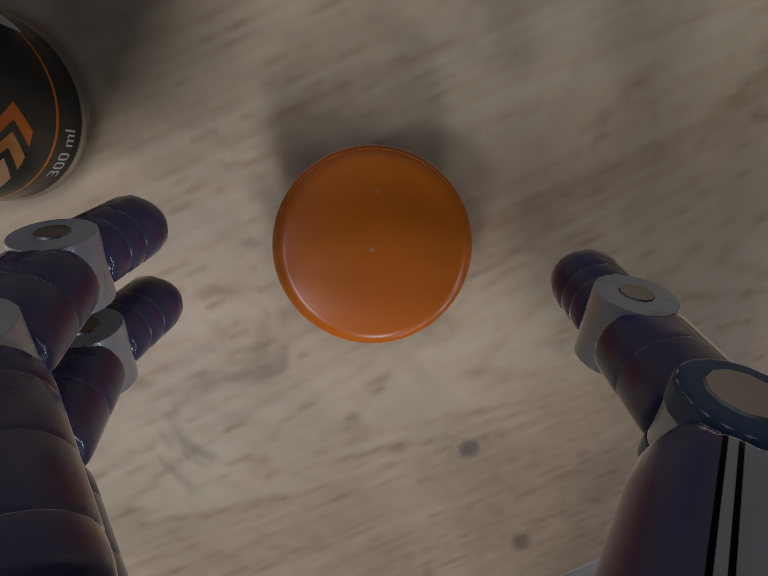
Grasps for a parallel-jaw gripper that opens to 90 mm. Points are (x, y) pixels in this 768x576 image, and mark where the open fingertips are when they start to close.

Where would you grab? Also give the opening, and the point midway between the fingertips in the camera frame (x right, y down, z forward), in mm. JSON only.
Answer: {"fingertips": [[259, 264], [481, 211]], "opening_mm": 85, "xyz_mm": [-5, -19, 174]}

